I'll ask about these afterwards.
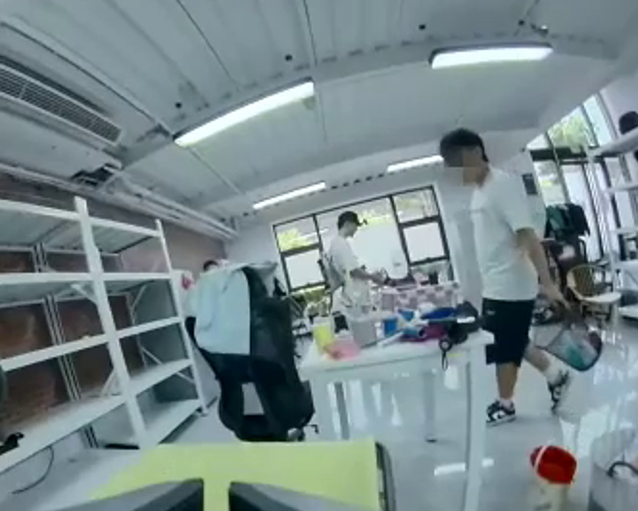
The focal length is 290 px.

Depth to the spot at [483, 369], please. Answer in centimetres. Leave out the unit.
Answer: 83
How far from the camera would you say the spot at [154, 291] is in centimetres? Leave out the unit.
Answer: 248
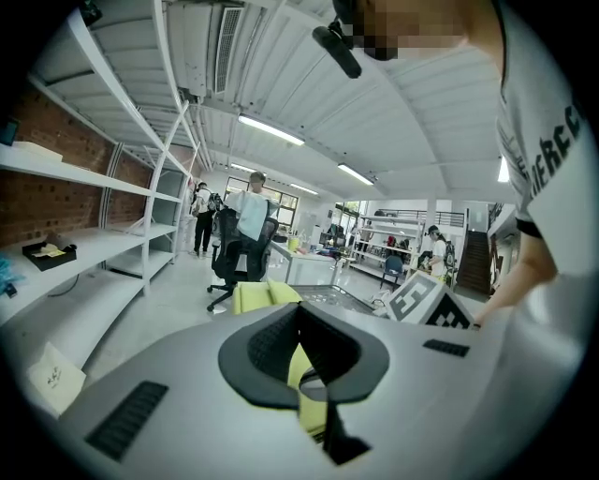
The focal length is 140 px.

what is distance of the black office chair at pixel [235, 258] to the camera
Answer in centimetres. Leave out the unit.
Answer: 116
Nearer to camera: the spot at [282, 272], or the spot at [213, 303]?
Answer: spot at [213, 303]
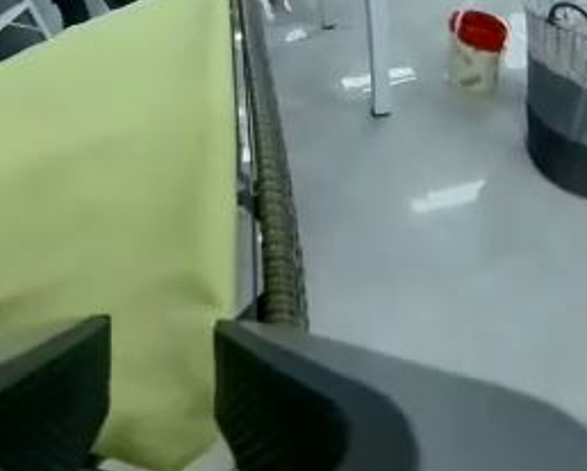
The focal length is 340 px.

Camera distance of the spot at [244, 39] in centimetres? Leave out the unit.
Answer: 30
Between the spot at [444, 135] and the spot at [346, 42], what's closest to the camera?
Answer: spot at [444, 135]
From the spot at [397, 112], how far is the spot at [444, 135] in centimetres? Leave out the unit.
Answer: 17
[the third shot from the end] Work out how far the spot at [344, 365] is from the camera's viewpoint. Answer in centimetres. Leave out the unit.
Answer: 86
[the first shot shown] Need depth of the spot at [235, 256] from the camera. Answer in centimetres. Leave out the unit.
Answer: 552
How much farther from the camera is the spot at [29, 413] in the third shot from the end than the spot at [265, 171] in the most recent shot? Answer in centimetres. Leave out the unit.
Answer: 85
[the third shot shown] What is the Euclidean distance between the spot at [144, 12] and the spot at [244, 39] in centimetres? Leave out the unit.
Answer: 25
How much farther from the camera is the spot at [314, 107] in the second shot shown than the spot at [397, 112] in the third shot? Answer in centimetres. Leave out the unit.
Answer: 61
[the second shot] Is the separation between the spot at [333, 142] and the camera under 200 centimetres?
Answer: No
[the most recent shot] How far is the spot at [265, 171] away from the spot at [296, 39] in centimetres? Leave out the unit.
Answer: 157
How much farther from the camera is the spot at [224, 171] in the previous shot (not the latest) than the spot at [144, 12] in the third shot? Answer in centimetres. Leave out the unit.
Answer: 395
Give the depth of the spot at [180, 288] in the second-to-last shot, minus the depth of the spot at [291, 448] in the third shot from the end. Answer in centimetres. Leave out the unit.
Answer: 75
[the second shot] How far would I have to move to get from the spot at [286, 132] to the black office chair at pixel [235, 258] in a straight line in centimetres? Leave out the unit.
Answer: 213
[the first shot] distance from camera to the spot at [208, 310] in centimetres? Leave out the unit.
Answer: 108
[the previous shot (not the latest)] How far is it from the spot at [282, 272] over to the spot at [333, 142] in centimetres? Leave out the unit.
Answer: 288
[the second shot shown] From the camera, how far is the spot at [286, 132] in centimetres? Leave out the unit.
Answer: 204
